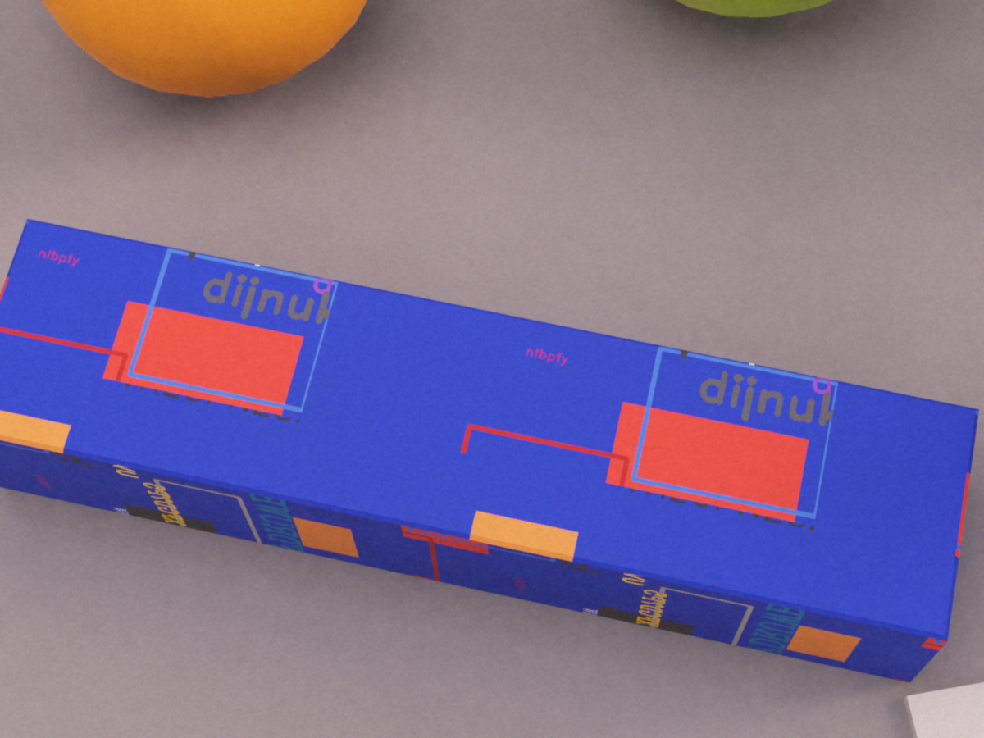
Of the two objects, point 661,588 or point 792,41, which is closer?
point 661,588

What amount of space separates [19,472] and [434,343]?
8.9cm

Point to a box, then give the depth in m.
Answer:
[485, 449], 0.348 m

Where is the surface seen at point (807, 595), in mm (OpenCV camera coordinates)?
(58, 41, 337)

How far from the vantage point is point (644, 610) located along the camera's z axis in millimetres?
361

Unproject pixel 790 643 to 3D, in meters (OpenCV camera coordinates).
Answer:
(0.058, 0.053, 0.359)

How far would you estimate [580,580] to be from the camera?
1.152 ft

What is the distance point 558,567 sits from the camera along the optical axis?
34.7cm

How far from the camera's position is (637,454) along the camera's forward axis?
1.140 ft

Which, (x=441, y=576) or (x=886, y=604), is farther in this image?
(x=441, y=576)

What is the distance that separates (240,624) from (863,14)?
7.78 inches

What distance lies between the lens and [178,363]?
0.36 meters

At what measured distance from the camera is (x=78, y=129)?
41.7 centimetres

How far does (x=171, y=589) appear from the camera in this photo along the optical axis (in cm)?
37.7

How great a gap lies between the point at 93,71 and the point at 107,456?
0.373ft

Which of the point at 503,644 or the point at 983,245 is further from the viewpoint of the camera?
the point at 983,245

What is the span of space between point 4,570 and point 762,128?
0.19m

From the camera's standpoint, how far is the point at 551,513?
343 mm
